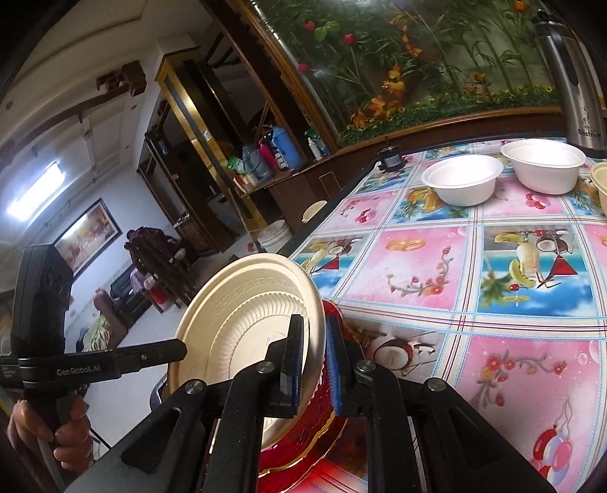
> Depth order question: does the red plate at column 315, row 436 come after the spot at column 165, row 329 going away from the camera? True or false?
false
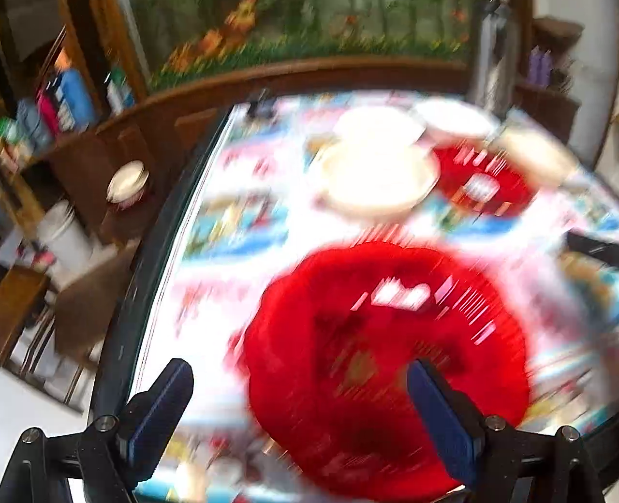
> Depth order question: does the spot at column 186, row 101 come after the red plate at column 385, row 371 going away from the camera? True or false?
true
